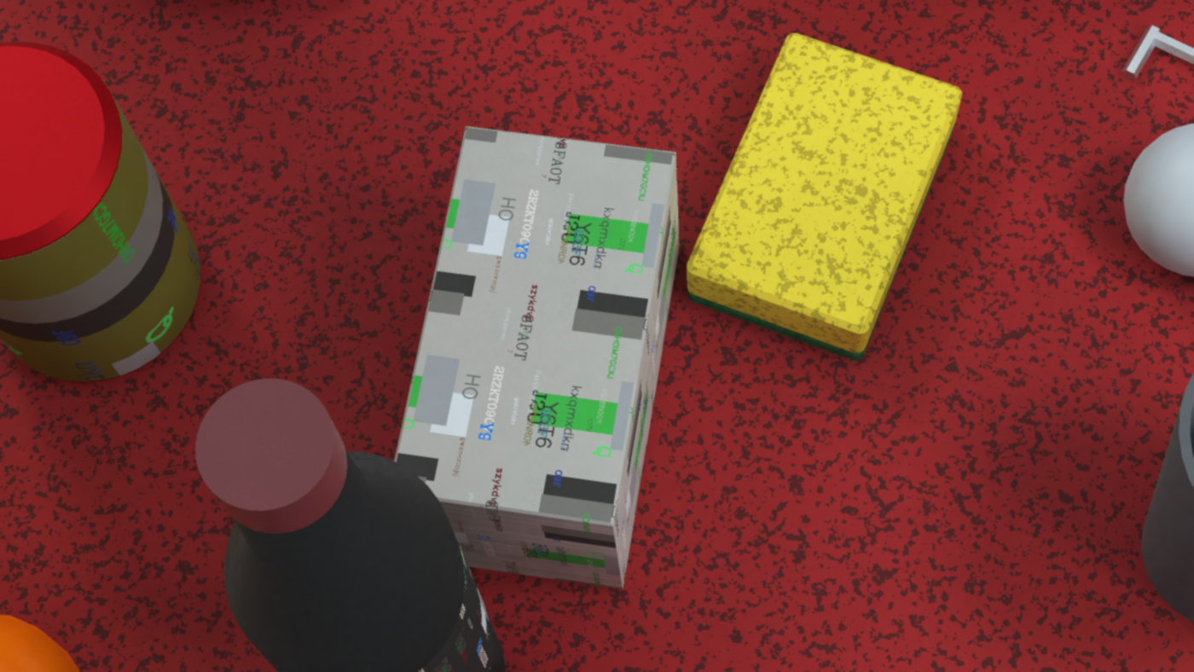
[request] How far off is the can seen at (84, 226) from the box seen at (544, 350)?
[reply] 142 mm
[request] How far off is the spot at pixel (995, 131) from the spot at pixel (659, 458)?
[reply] 169 mm
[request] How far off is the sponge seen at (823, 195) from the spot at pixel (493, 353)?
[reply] 136 mm
